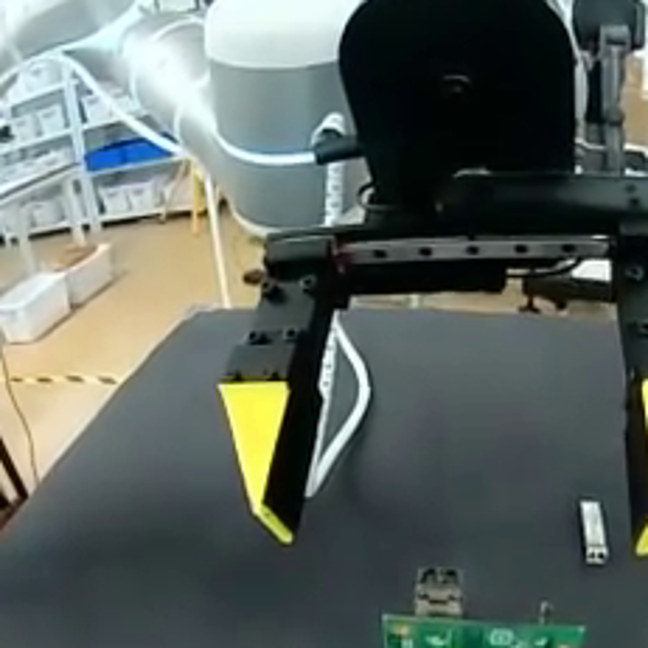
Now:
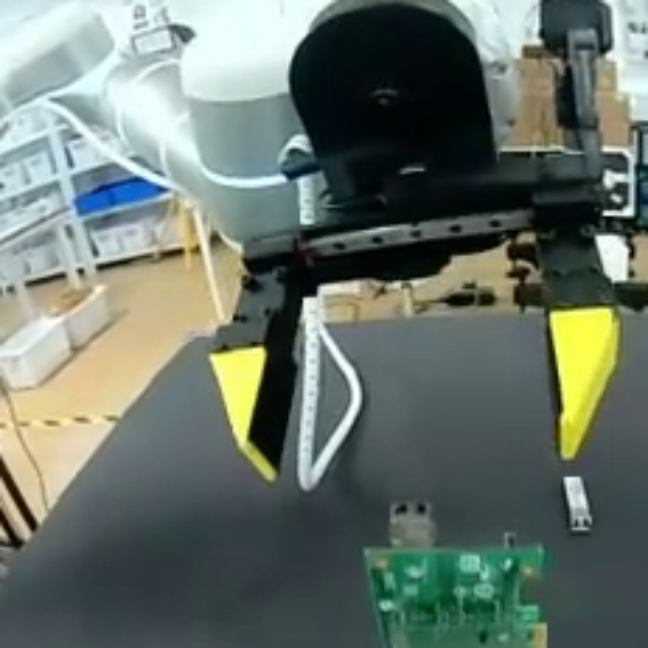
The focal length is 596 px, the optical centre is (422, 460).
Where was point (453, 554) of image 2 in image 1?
[482, 627]
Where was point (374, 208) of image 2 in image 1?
[426, 215]
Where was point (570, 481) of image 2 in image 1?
[588, 507]
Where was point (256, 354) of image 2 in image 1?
[277, 391]
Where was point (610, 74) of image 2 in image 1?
[637, 71]
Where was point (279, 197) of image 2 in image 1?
[301, 177]
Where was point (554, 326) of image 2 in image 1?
[646, 397]
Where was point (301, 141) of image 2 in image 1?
[339, 122]
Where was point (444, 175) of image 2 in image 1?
[511, 184]
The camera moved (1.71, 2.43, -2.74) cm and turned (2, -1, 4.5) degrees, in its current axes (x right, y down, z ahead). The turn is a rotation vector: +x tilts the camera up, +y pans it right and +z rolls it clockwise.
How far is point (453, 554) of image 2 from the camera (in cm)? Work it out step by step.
Match in image 1: (482, 627)
Lens distortion: small
Corrected for the turn = (482, 627) rotated by (-2, 1, -4.5) degrees = (507, 644)
Disparity in y = 644 − 554 = 90 px
Pixels from centre = 644 − 460 = 184 px
Depth = (focal length × move down − pixels from centre × move ahead) ÷ disparity = (596 × 2.43 − 184 × (-2.74)) ÷ 90 = (1448.28 − (-504.16)) ÷ 90 = 1952.44 ÷ 90 = 21.7 cm
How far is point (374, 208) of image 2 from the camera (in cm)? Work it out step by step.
Match in image 1: (426, 215)
Lens distortion: too large to triangulate
Depth by eye ≈ 21.6 cm
